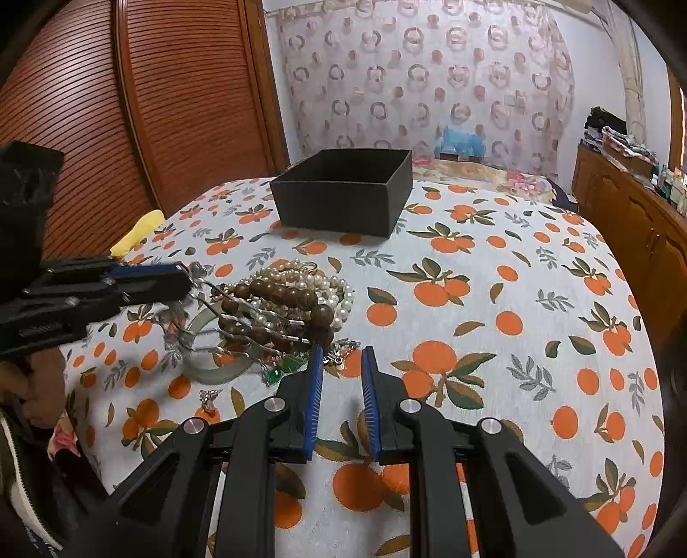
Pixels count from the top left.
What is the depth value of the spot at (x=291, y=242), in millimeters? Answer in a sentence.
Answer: The z-distance from the camera to the spot at (x=291, y=242) is 269 millimeters.
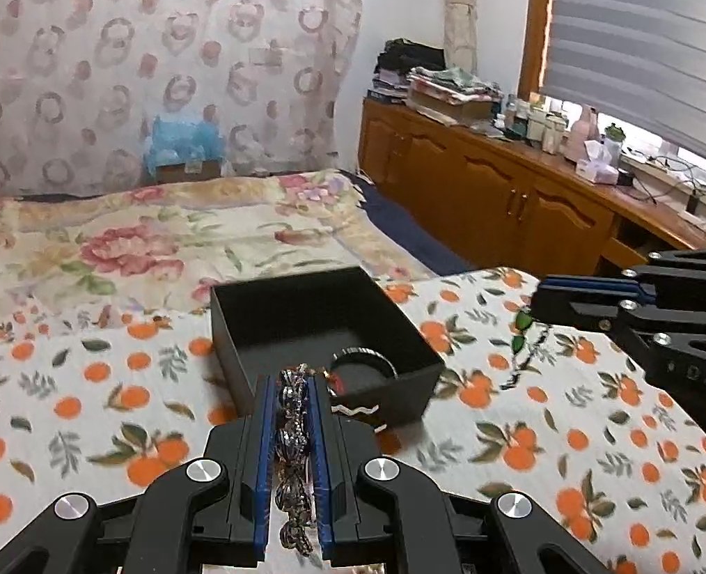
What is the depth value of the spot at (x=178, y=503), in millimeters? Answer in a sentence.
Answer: The z-distance from the camera to the spot at (x=178, y=503) is 61 millimeters.
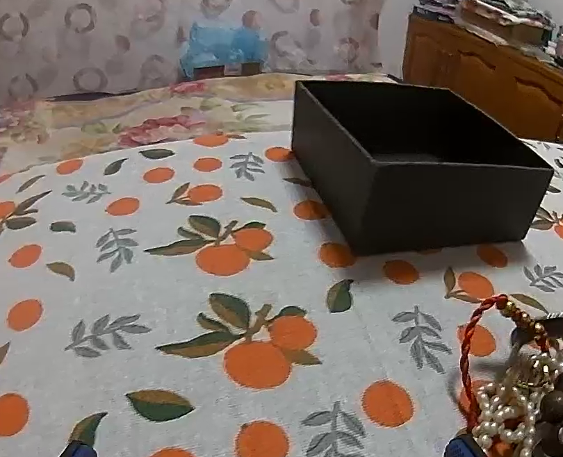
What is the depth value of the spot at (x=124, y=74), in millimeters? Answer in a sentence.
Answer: The z-distance from the camera to the spot at (x=124, y=74) is 1871 millimeters.
